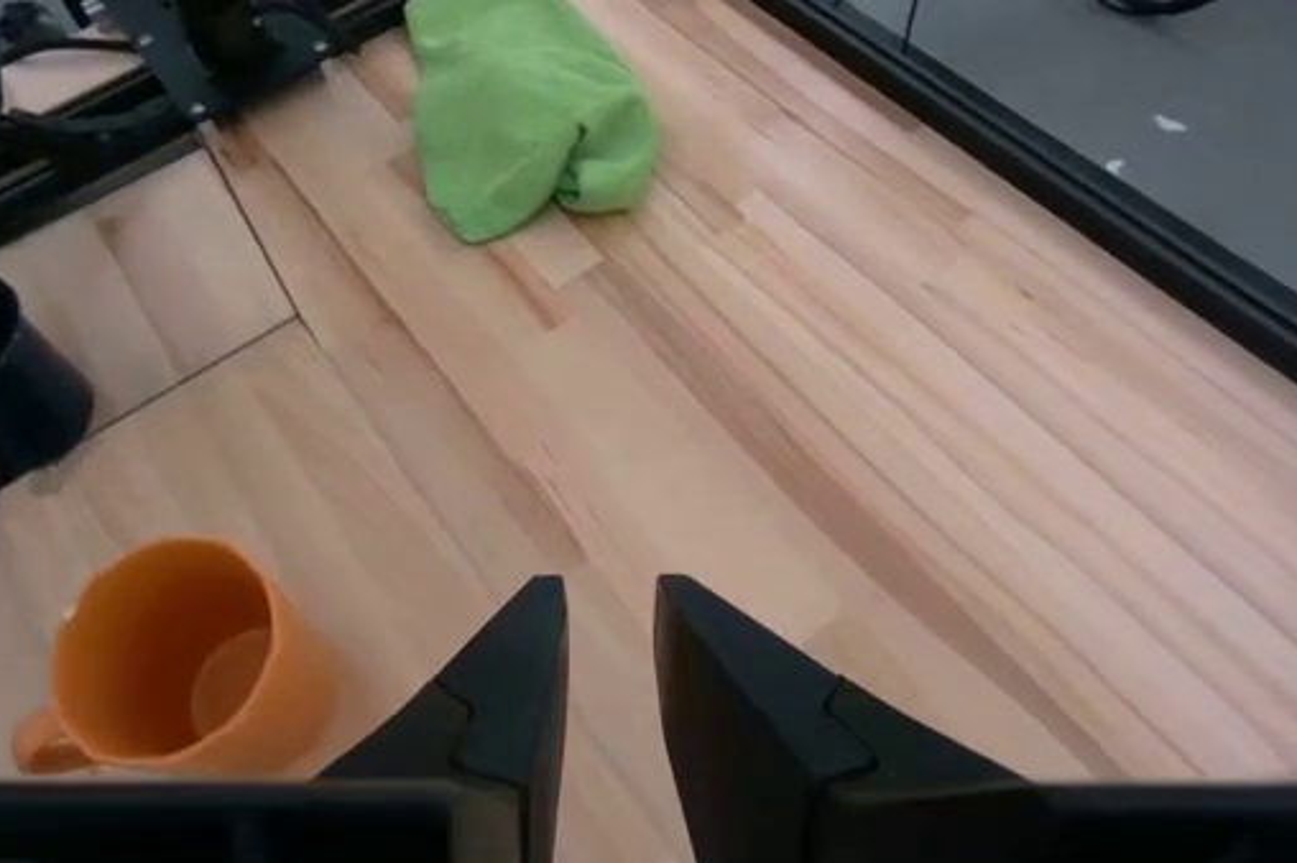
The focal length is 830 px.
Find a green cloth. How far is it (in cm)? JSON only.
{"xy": [534, 126], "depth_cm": 55.7}
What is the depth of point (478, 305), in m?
0.543
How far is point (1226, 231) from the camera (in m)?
1.627
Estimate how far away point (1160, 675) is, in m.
0.404
